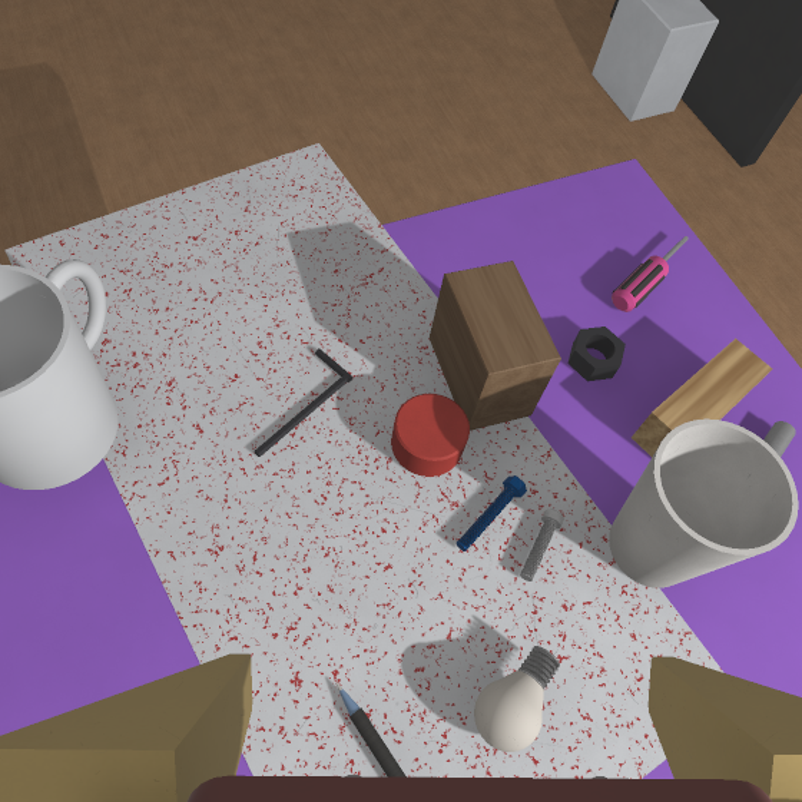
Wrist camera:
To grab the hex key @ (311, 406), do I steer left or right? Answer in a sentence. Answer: To center on the hex key @ (311, 406), the arm must translate left.
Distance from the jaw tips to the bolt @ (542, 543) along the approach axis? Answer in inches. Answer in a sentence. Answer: The along-axis distance from the fingertips to the bolt @ (542, 543) works out to 10.4 inches.
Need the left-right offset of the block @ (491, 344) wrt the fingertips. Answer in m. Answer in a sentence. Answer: The side offset from the fingertips to the block @ (491, 344) works out to 0.040 meters to the right.
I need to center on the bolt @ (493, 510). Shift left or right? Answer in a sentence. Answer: Relative to the gripper, the bolt @ (493, 510) is on the right.
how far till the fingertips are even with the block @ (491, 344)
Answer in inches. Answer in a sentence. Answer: Moving straight along its axis, the tool tip reaches the level of the block @ (491, 344) after 10.9 inches.
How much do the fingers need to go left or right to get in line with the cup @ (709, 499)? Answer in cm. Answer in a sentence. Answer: The lateral move that lines the hand up with the cup @ (709, 499) is 16.5 centimeters to the right.
